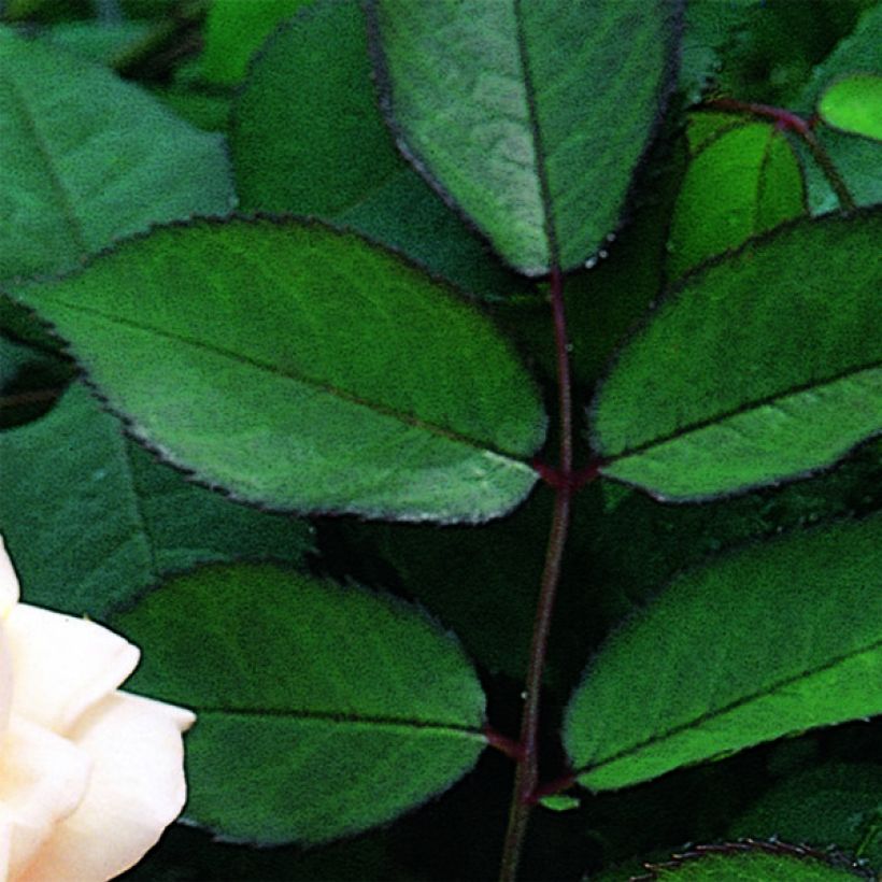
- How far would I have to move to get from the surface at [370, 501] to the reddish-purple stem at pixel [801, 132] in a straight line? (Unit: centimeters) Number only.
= 6.1
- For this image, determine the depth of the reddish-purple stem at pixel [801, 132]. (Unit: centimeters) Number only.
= 22.9
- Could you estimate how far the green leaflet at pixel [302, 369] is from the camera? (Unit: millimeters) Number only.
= 206
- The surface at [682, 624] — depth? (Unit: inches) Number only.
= 8.1
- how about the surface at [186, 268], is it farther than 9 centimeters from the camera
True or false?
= True
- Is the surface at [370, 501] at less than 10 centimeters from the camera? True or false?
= False
